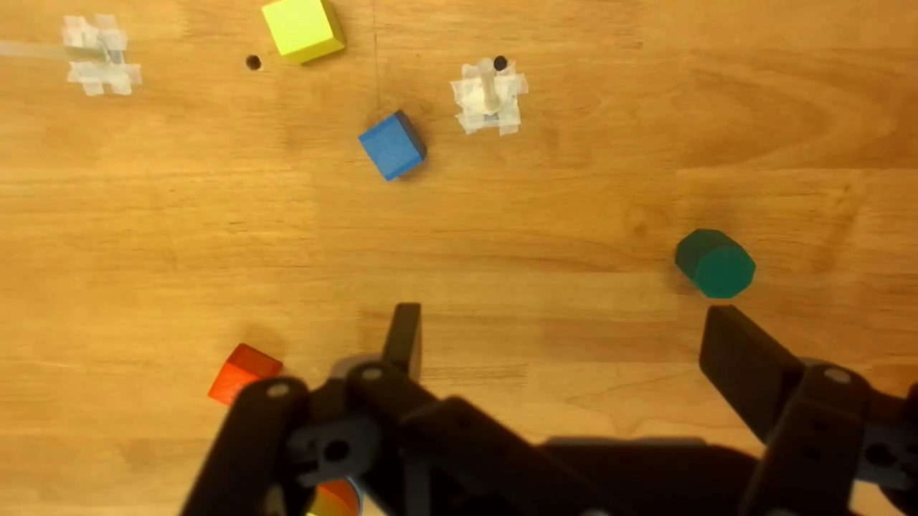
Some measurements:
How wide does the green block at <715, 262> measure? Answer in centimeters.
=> Roughly 5.0 cm.
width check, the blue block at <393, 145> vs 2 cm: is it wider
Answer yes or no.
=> Yes
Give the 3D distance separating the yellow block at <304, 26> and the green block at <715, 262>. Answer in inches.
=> approx 11.6 in
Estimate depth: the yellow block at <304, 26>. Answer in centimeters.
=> Roughly 30.8 cm.
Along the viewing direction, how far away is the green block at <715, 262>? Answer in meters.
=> Estimated at 0.342 m.
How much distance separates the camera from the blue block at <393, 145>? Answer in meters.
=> 0.331 m from the camera.
